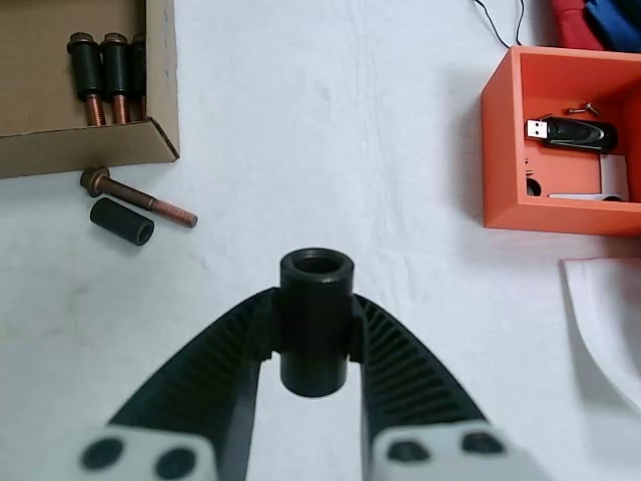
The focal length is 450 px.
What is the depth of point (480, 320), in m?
0.28
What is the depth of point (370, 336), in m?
0.12
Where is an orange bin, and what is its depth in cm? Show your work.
Pixel: (497, 149)
Edges: (560, 48), (560, 232)
Size in pixels = 232 - 48 = 184 px
Actual size ≈ 11.3 cm
Distance from the camera = focal length × actual size / size in pixels = 450 × 11.3 / 184 = 27.6 cm
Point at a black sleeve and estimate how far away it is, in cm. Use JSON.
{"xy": [122, 221], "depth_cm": 27.7}
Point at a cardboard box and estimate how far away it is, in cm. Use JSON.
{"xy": [79, 149], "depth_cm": 27.5}
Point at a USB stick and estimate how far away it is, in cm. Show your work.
Pixel: (571, 130)
Edges: (569, 148), (573, 119)
Size in pixels = √((573 - 569)² + (148 - 119)²) = 29 px
Actual size ≈ 2.0 cm
Distance from the camera = focal length × actual size / size in pixels = 450 × 2.0 / 29 = 31.0 cm
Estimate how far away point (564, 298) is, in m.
0.29
